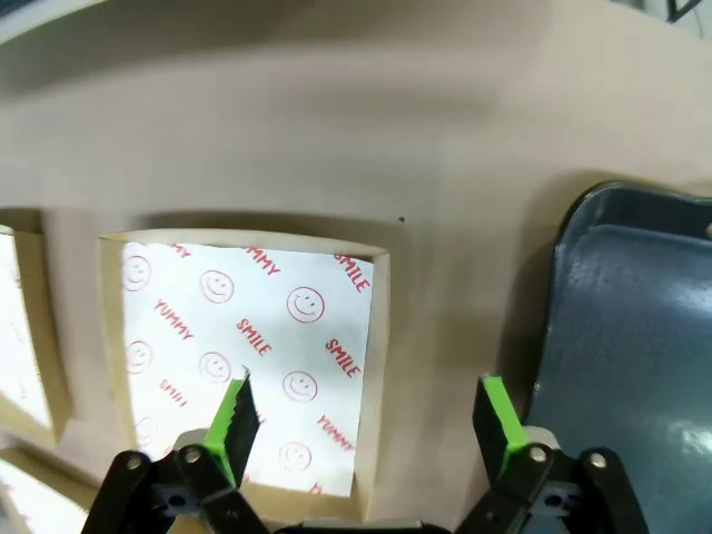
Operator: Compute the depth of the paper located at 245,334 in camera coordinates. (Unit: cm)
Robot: 19.2
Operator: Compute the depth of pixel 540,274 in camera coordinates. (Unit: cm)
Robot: 17.5
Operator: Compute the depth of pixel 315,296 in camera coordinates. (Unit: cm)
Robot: 18.5
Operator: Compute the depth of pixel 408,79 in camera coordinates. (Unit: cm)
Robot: 16.1
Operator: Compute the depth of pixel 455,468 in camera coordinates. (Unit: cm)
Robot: 20.2
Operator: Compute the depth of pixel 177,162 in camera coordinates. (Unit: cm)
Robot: 17.7
